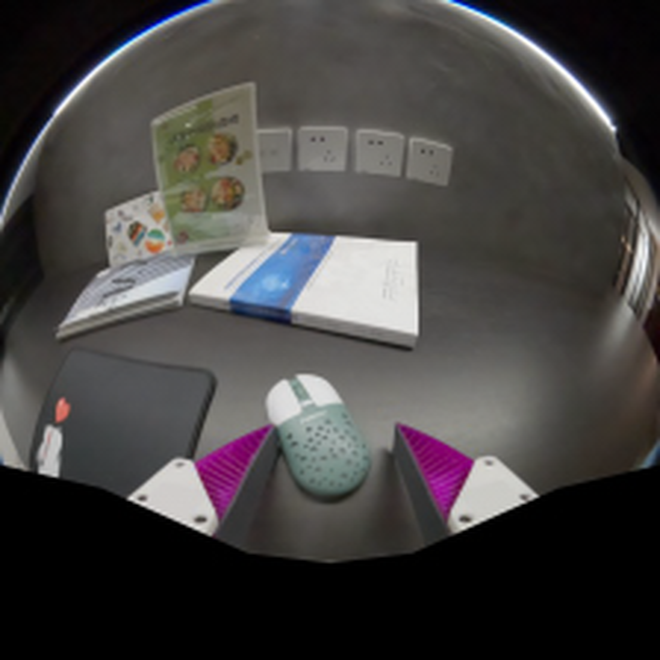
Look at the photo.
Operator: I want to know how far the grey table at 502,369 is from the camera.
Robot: 28.6 cm.
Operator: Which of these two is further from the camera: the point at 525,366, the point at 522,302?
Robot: The point at 522,302.
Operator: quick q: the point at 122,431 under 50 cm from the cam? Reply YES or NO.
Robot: YES.
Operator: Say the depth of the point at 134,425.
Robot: 20.7 cm.
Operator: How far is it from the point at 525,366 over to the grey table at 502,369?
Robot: 5.1 cm.
